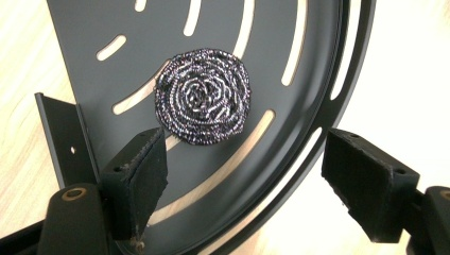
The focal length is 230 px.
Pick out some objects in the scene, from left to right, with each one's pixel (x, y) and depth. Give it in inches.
black slotted metal tray: [110, 49]; 6.6 in
metallic scrubbing pad: [203, 96]; 4.9 in

